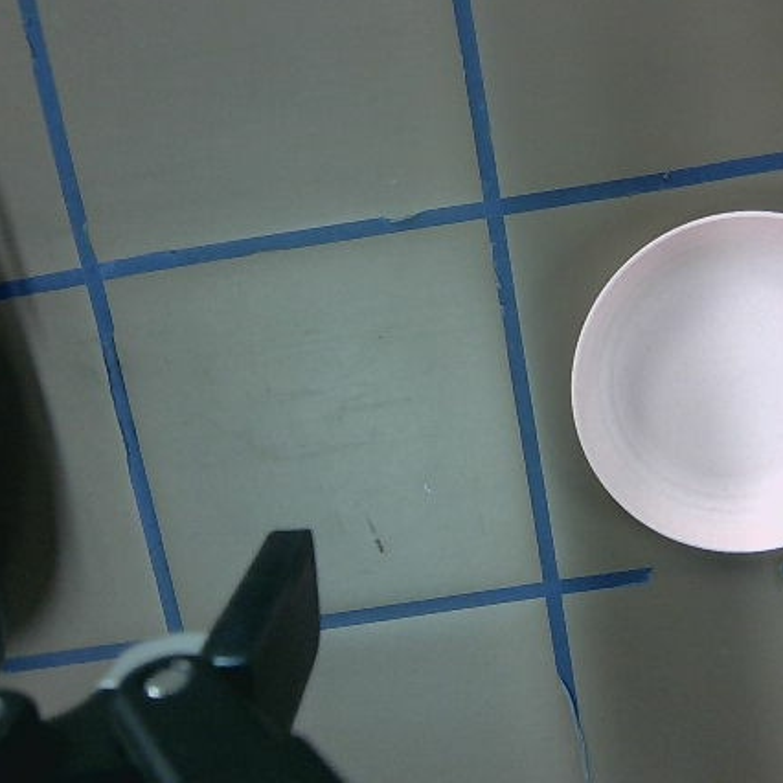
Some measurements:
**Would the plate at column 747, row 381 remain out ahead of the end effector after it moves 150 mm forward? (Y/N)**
Y.

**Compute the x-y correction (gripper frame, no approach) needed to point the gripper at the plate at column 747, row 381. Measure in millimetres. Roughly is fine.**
119 mm right, 57 mm down.

